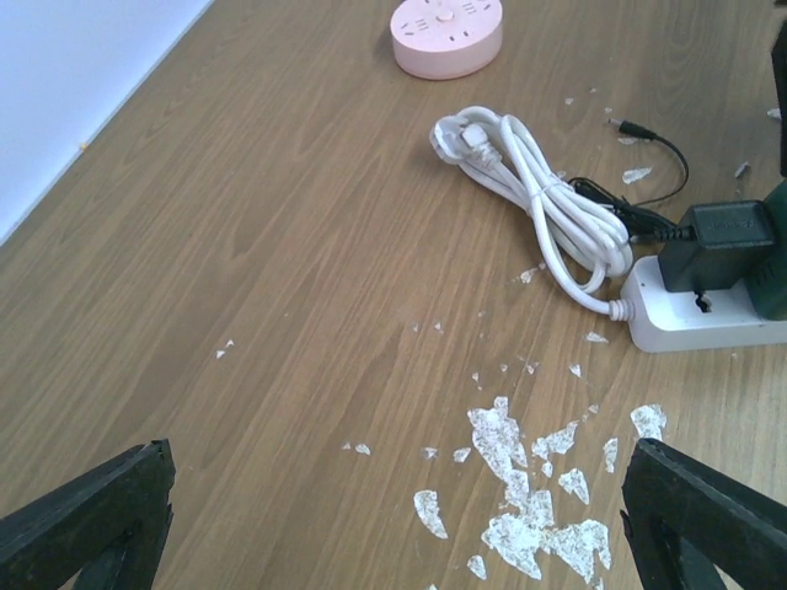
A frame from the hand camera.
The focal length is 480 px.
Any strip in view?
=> yes
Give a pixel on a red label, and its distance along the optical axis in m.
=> not found
